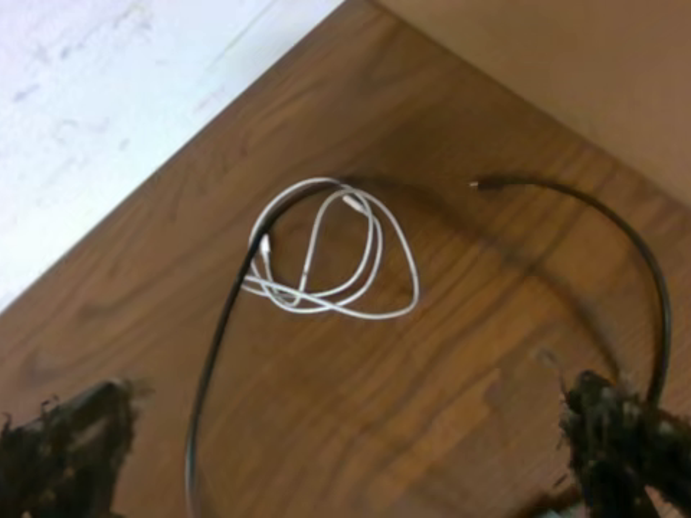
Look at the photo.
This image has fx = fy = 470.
the spot at pixel (396, 295) camera distance:
33.4 centimeters
the spot at pixel (0, 295) camera distance:
43.1 centimeters
the spot at pixel (690, 384) camera distance:
26.5 centimeters
the spot at pixel (583, 439) camera distance:
9.3 centimeters
